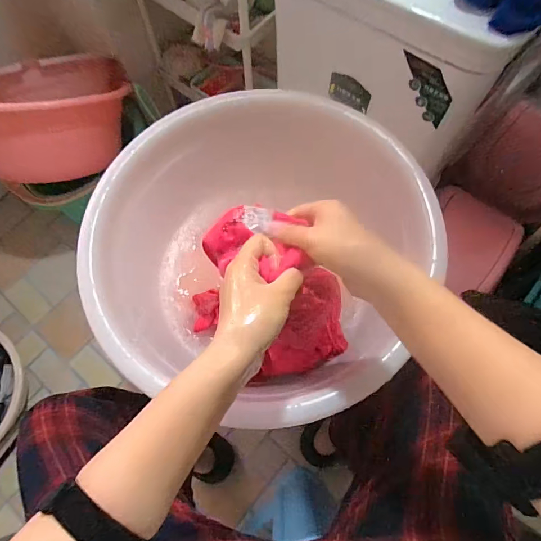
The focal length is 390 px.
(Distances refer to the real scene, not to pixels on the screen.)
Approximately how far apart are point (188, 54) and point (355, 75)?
56.4cm

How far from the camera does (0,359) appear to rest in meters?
1.020

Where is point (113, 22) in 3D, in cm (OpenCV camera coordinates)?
(-38.0, -60.1, 93.5)

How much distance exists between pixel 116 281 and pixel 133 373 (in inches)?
5.66

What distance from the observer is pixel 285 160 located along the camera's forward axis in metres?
0.659

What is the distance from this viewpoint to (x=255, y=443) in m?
0.994

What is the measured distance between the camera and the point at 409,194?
1.711ft

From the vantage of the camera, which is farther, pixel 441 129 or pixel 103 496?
pixel 441 129

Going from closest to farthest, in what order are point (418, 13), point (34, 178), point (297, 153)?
point (418, 13) < point (297, 153) < point (34, 178)

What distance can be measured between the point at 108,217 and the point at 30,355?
2.594 ft

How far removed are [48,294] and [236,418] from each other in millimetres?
982

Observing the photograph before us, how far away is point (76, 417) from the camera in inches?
20.49

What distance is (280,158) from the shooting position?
26.09 inches

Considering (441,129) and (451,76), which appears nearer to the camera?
(451,76)

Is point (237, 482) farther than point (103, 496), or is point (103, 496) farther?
point (237, 482)

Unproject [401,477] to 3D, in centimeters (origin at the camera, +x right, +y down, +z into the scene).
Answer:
(15.3, 24.2, 45.2)

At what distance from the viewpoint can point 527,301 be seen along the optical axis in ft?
2.708

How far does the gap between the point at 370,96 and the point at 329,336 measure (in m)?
0.383

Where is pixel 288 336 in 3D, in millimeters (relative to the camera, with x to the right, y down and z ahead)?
(27, 96, 563)

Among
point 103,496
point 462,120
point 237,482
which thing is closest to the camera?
point 103,496

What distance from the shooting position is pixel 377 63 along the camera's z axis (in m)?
0.570

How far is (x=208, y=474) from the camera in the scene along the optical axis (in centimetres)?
94.5

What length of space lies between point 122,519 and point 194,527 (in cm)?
21.6
